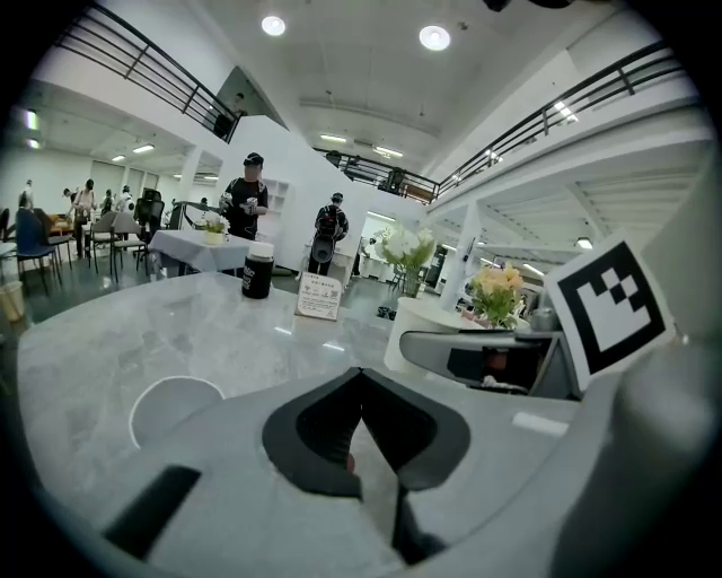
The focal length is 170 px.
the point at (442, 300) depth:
290 centimetres
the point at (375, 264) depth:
557 centimetres
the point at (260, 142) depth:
289 centimetres
